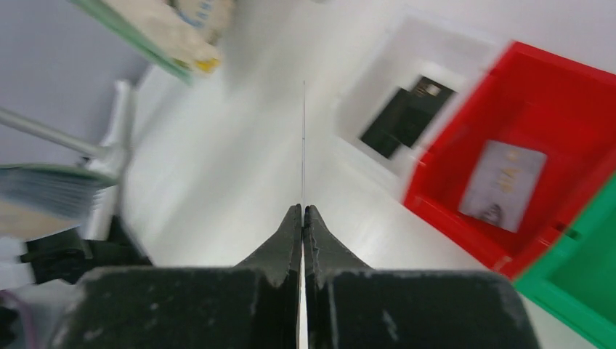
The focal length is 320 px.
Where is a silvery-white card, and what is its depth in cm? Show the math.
Position in the image: (510, 165)
Edge pixels: (487, 222), (517, 146)
Size in pixels = sqrt((517 - 487)**2 + (222 - 146)**2) = 82 px
Physical size ~ 8.5 cm
Distance from the camera = focal length * physical size / size in pixels = 320 * 8.5 / 82 = 33.2 cm
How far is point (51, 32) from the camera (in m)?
0.58
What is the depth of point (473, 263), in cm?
31.7
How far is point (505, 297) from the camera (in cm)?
3.3
